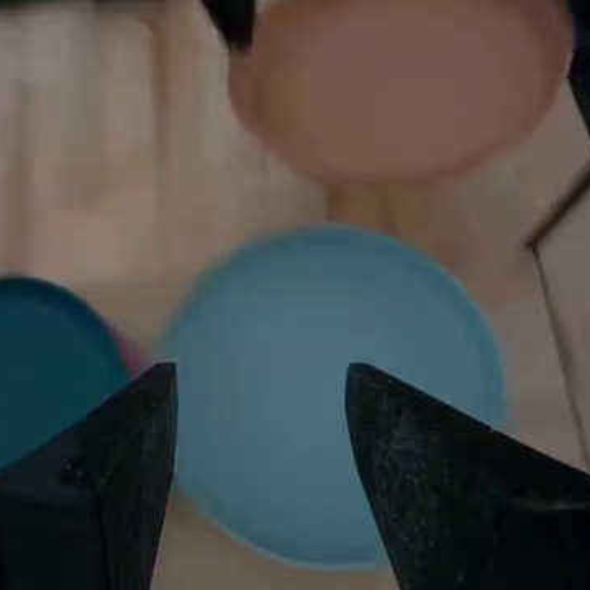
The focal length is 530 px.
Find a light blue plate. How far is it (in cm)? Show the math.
Pixel: (331, 377)
Opposite edges: (205, 511), (434, 263)
Apparent size = √((434 − 205)² + (511 − 263)²) = 338 px
Actual size ≈ 19.6 cm
Distance from the camera = focal length × actual size / apparent size = 530 × 19.6 / 338 = 30.7 cm
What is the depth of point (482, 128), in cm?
28.7
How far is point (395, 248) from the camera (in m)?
0.323
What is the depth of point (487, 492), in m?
0.060
